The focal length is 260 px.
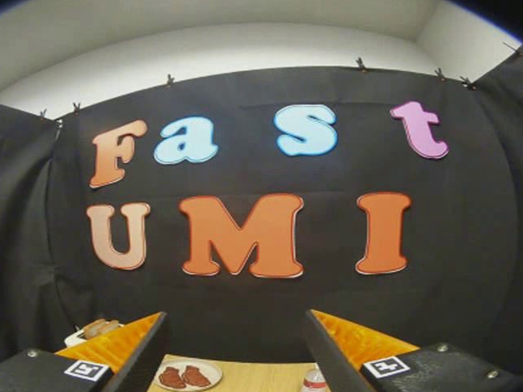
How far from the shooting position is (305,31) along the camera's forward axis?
1082 mm

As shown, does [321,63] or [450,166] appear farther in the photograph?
[321,63]

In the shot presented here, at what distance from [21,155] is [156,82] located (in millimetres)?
684

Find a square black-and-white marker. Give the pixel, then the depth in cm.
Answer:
(86, 370), 5.3 cm

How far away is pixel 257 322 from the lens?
641mm

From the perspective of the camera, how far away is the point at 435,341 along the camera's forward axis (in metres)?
0.556

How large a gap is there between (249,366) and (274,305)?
208 millimetres

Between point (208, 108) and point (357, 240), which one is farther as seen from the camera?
point (208, 108)

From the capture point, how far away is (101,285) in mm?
728

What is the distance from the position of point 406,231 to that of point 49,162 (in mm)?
1293

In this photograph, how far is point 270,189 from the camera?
70.3 cm

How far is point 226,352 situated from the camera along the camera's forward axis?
630 mm

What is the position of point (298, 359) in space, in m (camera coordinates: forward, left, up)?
(0.602, -0.120, -0.513)

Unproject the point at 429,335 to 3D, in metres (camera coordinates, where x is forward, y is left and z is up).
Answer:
(0.562, -0.522, -0.444)

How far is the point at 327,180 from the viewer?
0.691 m

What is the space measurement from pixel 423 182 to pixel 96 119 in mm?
1137

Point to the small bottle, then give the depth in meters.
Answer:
(313, 385), 0.388 meters

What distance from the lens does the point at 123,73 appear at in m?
1.064
